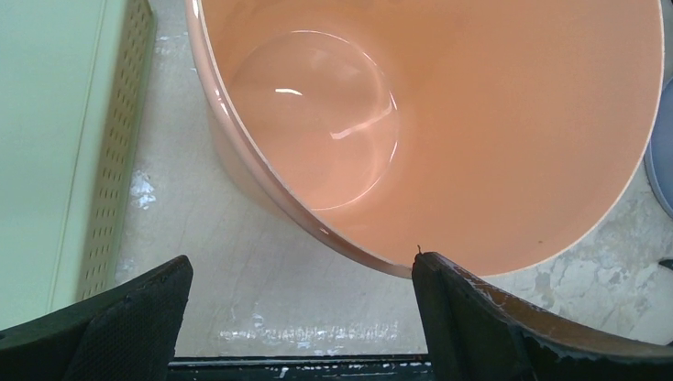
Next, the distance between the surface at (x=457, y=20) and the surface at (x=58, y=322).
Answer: 322 millimetres
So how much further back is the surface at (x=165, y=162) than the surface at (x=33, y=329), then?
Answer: 274 millimetres
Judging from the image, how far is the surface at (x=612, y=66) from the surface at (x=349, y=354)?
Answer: 332 millimetres
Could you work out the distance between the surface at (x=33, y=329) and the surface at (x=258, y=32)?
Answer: 338 millimetres
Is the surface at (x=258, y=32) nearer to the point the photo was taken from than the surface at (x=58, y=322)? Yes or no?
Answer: No
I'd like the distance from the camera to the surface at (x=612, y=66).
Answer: 221 millimetres
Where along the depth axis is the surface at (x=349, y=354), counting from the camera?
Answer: 404 millimetres
